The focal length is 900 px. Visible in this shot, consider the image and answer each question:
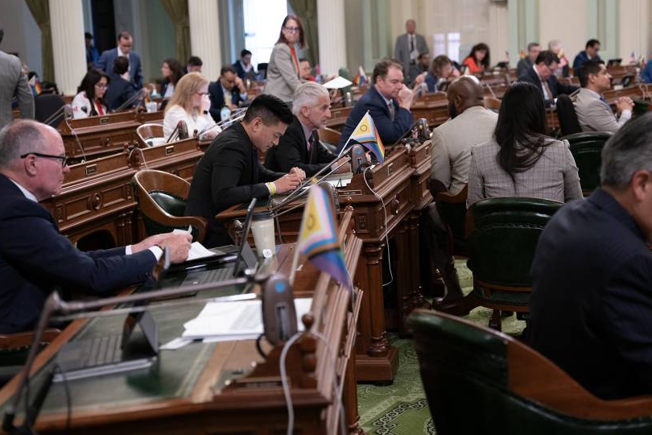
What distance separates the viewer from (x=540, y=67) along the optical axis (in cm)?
890

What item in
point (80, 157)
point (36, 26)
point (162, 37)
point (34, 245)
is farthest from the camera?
point (162, 37)

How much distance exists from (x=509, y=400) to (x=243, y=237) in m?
0.95

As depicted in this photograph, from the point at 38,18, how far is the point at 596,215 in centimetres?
1298

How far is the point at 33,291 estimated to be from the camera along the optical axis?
2.69 meters

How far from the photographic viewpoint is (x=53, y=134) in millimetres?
2698

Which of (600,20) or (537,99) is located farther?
(600,20)

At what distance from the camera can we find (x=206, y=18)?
12664mm

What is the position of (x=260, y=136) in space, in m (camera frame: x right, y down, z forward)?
(-0.29, -0.36, 4.01)

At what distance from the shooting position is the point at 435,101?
934cm

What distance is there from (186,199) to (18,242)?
1.96m

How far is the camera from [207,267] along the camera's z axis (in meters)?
2.67

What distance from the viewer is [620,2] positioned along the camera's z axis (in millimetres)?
14860

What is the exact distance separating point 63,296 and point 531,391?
2108mm

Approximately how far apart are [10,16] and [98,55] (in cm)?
142

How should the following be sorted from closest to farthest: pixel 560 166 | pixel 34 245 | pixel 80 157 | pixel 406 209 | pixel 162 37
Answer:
1. pixel 34 245
2. pixel 560 166
3. pixel 406 209
4. pixel 80 157
5. pixel 162 37

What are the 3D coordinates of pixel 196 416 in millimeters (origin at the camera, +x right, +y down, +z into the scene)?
(-228, 350, 1588)

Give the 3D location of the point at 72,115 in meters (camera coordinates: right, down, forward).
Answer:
(-2.18, -0.88, 7.76)

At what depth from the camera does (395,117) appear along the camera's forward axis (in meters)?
5.53

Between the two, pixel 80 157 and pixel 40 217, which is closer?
pixel 40 217

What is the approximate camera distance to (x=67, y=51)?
1119 cm

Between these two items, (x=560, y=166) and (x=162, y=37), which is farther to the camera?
(x=162, y=37)

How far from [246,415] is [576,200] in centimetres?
93
